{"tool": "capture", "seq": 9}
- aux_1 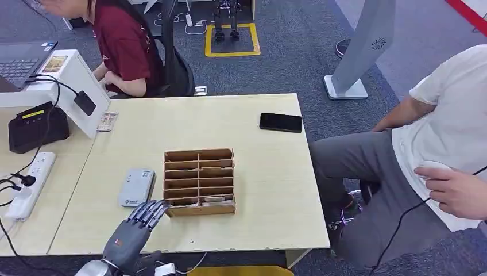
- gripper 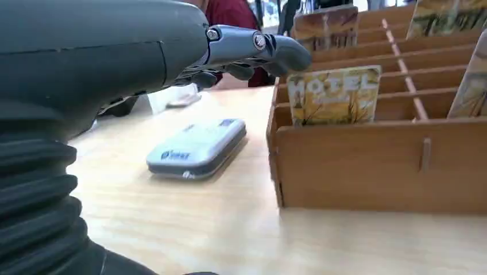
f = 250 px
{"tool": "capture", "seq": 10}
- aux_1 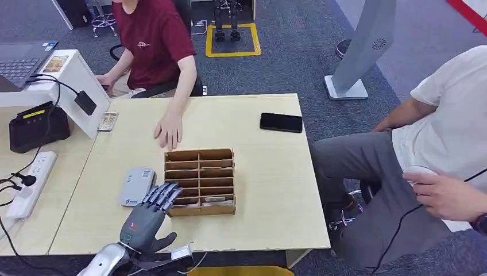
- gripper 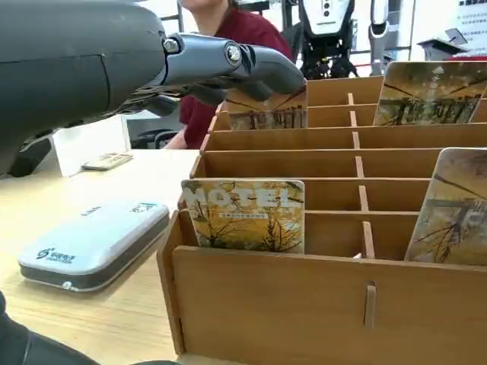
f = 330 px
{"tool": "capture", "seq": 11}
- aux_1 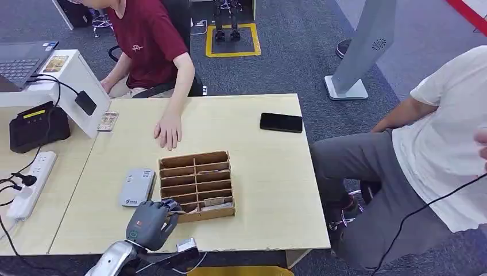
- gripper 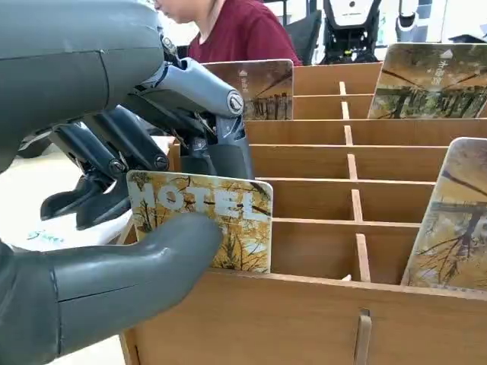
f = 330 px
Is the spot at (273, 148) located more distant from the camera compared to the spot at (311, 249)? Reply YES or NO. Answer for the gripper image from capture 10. YES
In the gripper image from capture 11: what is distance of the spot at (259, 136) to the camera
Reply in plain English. The depth at the spot at (259, 136) is 22.0 cm.
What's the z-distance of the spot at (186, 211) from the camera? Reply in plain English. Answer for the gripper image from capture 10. The spot at (186, 211) appears at a camera distance of 18.9 cm.
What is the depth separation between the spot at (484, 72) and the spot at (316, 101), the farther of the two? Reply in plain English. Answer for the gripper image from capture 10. The difference in camera distance, the spot at (316, 101) minus the spot at (484, 72), is 7.3 cm.
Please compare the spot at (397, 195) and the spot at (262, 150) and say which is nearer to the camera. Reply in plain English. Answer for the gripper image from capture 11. Comparing the spot at (397, 195) and the spot at (262, 150), the smaller distance from the camera belongs to the spot at (397, 195).
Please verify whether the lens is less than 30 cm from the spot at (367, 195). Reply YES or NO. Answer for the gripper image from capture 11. YES
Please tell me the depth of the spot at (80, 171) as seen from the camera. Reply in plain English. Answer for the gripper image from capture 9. The distance from the camera to the spot at (80, 171) is 35.9 cm.
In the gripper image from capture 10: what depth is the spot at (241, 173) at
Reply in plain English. The spot at (241, 173) lies at roughly 22.9 cm from the camera.
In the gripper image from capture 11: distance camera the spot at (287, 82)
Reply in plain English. The estimated depth of the spot at (287, 82) from the camera is 20.3 cm.
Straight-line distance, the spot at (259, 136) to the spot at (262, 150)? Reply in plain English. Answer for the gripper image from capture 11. Measured in 3D, the distance from the spot at (259, 136) to the spot at (262, 150) is 2.3 cm.
